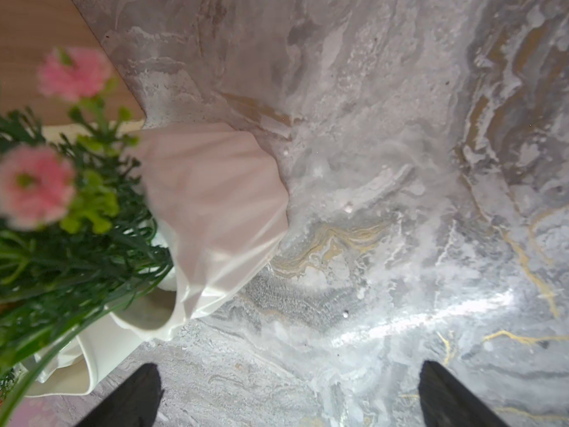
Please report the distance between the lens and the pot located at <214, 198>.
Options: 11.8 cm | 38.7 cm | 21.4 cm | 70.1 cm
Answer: 11.8 cm
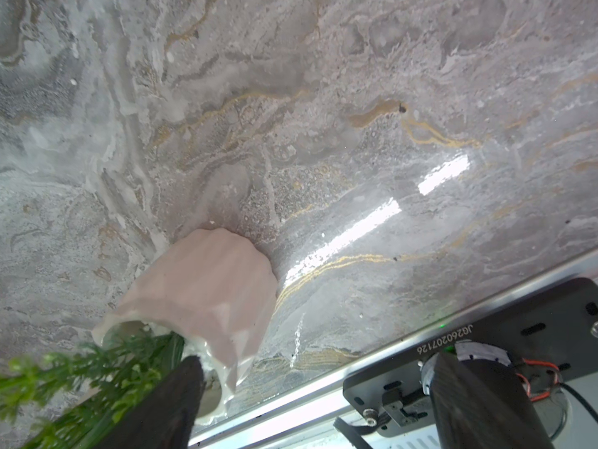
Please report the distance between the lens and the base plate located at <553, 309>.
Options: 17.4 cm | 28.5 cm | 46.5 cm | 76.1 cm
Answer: 17.4 cm
